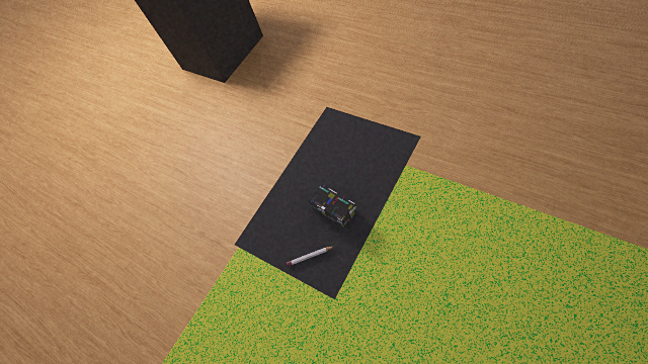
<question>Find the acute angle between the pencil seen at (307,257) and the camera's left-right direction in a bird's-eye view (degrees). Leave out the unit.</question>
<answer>18</answer>
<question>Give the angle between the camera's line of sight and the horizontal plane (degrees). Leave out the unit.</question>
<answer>58</answer>
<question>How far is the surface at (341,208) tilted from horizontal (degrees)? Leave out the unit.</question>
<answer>1</answer>
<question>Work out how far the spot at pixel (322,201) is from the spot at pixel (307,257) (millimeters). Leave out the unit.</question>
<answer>119</answer>
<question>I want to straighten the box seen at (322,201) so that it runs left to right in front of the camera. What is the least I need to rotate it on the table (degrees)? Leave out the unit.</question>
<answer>38</answer>
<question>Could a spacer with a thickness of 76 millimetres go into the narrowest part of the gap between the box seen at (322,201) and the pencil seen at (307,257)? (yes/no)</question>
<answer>no</answer>
